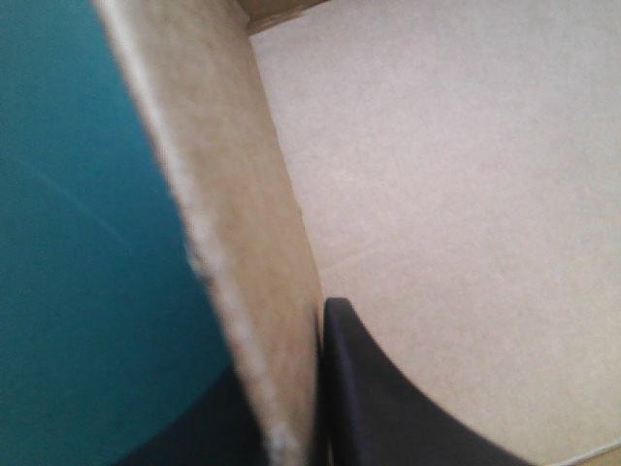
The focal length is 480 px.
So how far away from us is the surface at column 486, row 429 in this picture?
The surface at column 486, row 429 sits about 7.2 inches away.
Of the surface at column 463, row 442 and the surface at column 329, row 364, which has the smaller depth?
The nearer one is the surface at column 463, row 442.
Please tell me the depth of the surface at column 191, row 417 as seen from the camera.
Depth: 2.8 inches.
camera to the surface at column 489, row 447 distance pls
Approximately 2.4 inches.
